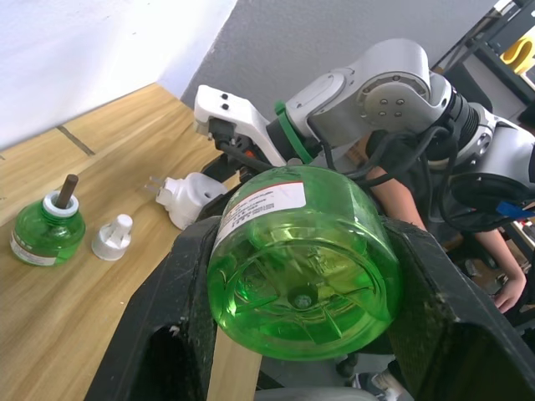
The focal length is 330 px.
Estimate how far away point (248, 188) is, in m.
0.084
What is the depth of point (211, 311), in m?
0.075
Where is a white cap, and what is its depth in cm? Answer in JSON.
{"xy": [110, 244], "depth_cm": 26.4}
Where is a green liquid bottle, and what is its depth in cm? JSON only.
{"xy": [305, 277], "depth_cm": 7.0}
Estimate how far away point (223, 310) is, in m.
0.075
